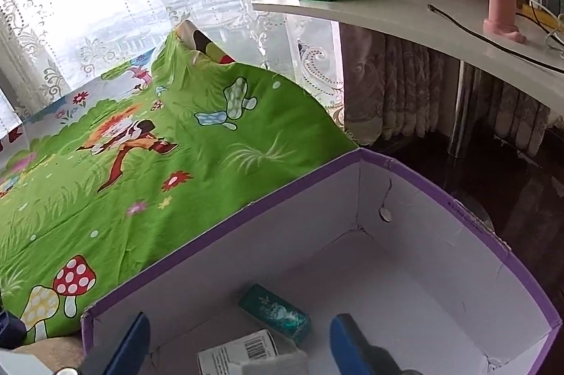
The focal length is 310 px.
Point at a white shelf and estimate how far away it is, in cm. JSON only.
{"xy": [460, 39], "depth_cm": 22.1}
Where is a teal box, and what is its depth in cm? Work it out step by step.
Position in the image: (276, 313)
Edges: (244, 292), (307, 334)
Size in pixels = √((307 − 244)² + (334 − 292)²) = 76 px
True size ≈ 7.5 cm
Distance from the camera = focal length × true size / size in pixels = 310 × 7.5 / 76 = 30.6 cm
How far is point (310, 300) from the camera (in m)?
0.31
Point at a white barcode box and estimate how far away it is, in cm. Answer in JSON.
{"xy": [236, 354], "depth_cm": 25.3}
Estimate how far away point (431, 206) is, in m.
0.23
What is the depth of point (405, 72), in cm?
81.5
